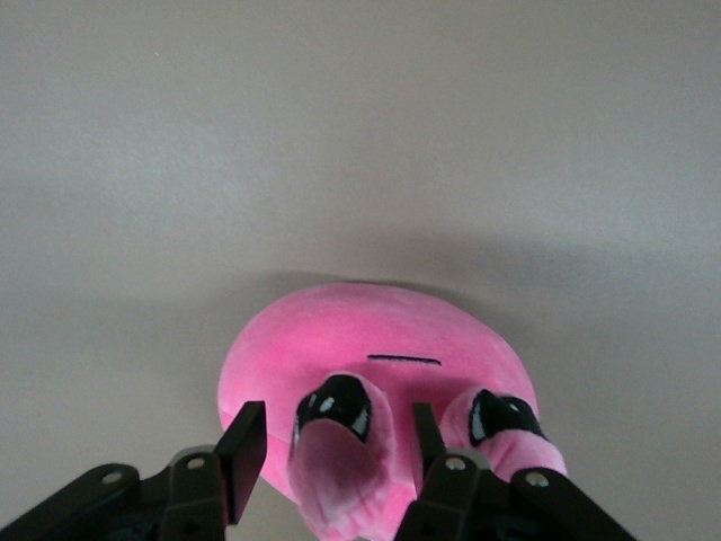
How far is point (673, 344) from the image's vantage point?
0.340 metres

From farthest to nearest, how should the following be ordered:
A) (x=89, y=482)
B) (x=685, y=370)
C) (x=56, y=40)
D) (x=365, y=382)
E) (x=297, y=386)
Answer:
1. (x=685, y=370)
2. (x=56, y=40)
3. (x=297, y=386)
4. (x=365, y=382)
5. (x=89, y=482)

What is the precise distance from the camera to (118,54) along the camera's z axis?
0.954ft

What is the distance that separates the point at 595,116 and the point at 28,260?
1.372 feet

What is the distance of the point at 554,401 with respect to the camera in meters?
0.343

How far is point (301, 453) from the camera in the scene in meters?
0.151

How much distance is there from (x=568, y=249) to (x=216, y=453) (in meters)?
0.289

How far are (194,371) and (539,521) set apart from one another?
285mm

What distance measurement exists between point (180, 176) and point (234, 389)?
0.166 m

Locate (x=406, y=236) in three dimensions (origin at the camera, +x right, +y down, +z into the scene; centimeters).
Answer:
(3.1, -2.8, 31.8)

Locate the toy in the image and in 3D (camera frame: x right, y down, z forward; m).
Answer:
(373, 338), at (0.004, 0.030, 0.208)

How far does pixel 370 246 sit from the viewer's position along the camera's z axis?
0.318 m

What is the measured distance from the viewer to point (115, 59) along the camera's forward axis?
0.291 m

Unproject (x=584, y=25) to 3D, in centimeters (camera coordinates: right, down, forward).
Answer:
(15.3, -17.4, 30.1)

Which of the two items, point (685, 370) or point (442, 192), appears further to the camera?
point (685, 370)

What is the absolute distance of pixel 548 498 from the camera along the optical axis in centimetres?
9.8

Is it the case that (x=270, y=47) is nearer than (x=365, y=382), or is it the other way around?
(x=365, y=382)

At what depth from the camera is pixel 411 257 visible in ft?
1.051
